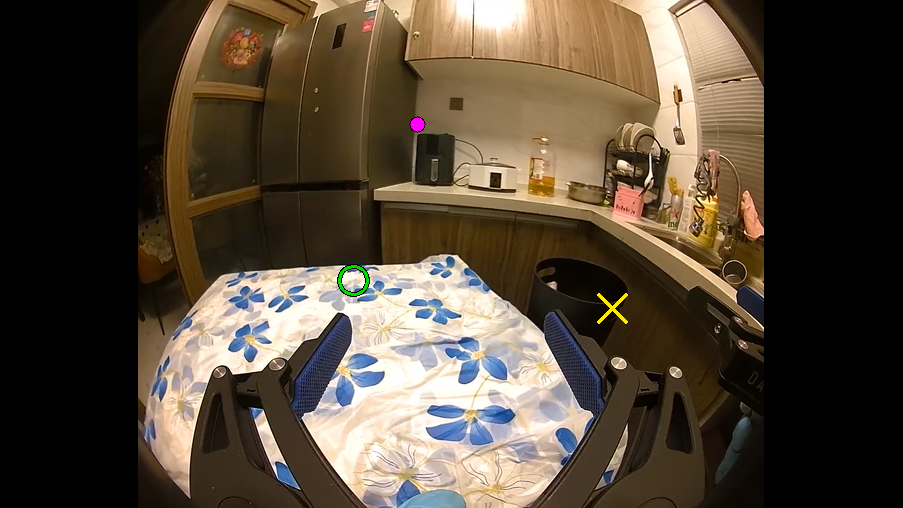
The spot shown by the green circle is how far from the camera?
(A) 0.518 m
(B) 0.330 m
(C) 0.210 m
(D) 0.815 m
A
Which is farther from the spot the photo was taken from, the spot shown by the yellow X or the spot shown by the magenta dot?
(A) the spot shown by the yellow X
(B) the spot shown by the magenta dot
B
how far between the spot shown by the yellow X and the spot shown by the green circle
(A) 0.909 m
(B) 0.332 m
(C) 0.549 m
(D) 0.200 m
C
